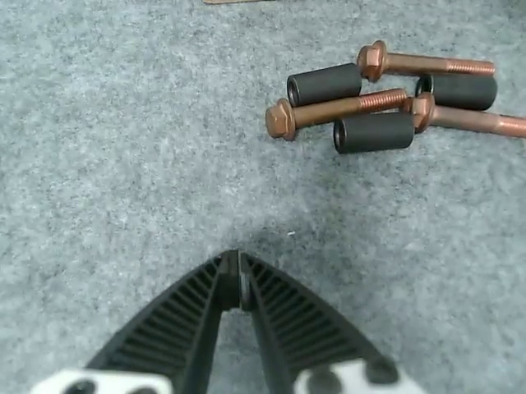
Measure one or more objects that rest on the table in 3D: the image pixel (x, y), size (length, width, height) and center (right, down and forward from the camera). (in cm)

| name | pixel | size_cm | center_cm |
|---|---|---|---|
| black cylindrical sleeve | [389, 130] | [3.6, 1.6, 1.7] | [5.2, -2.9, 18.1] |
| copper flange bolt | [283, 121] | [7.4, 1.8, 1.9] | [3.7, -4.2, 18.5] |
| black cylindrical sleeve | [344, 80] | [3.5, 1.6, 1.8] | [3.0, -5.3, 18.9] |
| black cylindrical sleeve | [472, 92] | [3.6, 1.6, 1.8] | [9.8, -5.2, 19.2] |

